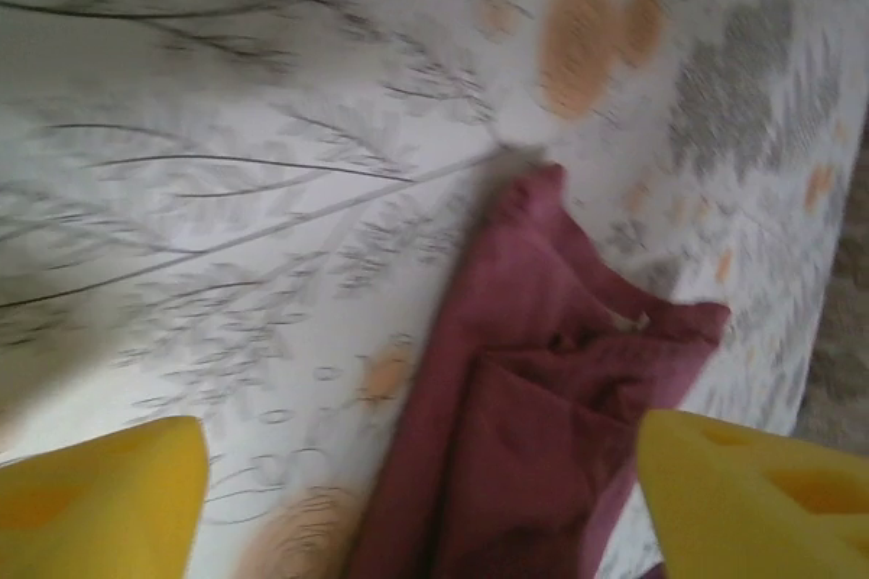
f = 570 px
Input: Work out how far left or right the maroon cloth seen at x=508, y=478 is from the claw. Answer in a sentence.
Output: The horizontal offset in the image from the tool tip to the maroon cloth seen at x=508, y=478 is 3.0 cm to the right.
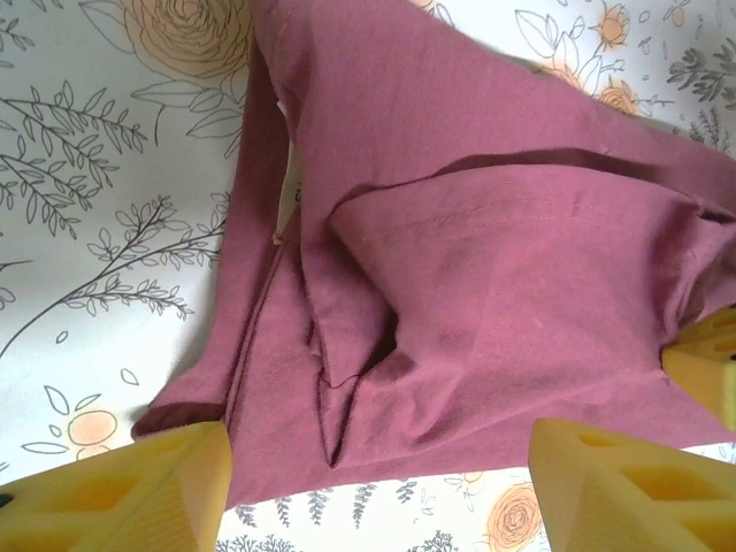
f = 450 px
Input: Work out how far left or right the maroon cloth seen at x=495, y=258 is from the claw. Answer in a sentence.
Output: The horizontal offset in the image from the tool tip to the maroon cloth is 4.6 cm to the right.
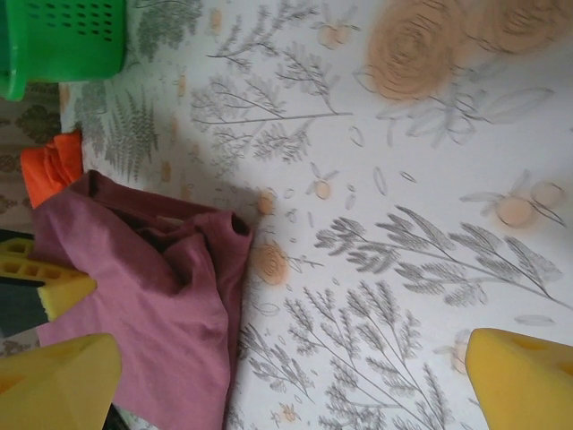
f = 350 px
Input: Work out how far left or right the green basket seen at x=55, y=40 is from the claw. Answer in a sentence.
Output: The horizontal offset in the image from the tool tip to the green basket is 20.2 cm to the left.
